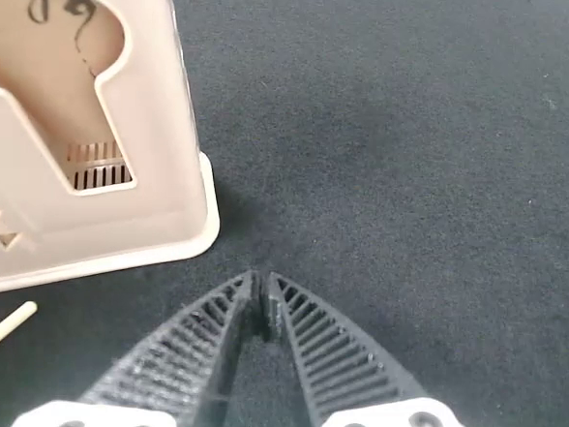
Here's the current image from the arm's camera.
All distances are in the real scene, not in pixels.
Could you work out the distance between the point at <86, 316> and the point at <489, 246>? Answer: 18.8 centimetres
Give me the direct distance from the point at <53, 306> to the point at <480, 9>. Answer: 33.8 centimetres
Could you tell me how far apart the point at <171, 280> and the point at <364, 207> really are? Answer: 10.2 centimetres
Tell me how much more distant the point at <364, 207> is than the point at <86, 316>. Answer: 3.5 centimetres
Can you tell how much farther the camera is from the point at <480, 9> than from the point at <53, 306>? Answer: 13.2 centimetres
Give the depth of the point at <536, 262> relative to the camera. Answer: 20.9 centimetres
